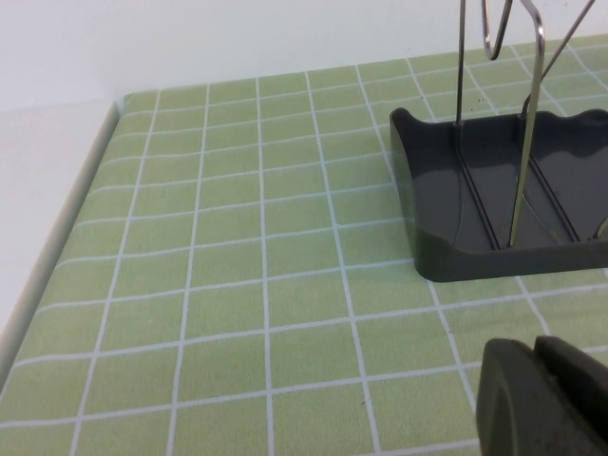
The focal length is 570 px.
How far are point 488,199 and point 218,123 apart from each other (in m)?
0.249

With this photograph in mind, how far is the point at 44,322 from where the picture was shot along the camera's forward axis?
0.352 meters

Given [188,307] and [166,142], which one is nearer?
[188,307]

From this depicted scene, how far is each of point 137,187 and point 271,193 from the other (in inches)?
4.33

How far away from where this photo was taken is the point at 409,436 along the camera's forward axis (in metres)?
0.266

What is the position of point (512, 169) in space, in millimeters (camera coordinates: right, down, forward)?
(151, -47, 411)

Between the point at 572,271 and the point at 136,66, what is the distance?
1.431 ft

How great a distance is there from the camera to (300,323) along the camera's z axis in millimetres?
326

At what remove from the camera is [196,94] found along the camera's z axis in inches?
22.20

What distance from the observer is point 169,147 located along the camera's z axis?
49.3cm

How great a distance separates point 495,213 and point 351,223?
0.094 m

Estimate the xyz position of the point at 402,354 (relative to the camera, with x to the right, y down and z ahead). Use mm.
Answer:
(53, 62, 301)

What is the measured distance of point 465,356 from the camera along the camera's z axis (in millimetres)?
295

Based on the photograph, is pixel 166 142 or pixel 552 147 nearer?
pixel 552 147

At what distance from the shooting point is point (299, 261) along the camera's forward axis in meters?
0.365

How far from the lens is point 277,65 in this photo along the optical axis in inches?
22.29

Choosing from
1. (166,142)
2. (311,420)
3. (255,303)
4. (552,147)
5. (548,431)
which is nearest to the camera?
(548,431)

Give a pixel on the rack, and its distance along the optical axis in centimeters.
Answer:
(493, 190), 39.6 centimeters
